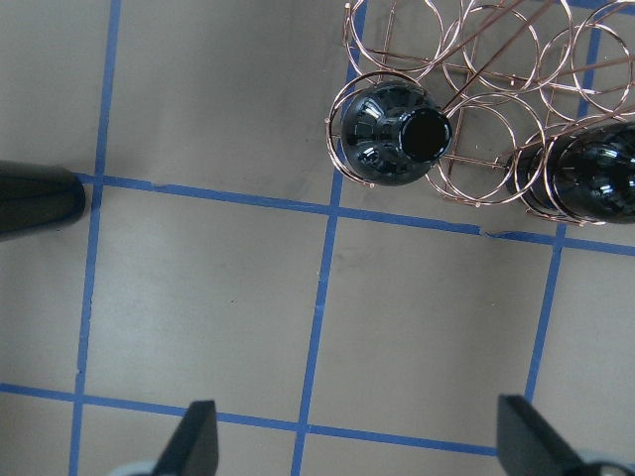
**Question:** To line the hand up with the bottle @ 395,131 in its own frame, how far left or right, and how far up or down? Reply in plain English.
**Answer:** Shift 2.5 cm to the right and 10.2 cm up.

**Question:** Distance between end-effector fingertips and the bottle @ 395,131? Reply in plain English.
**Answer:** Something like 13.1 cm.

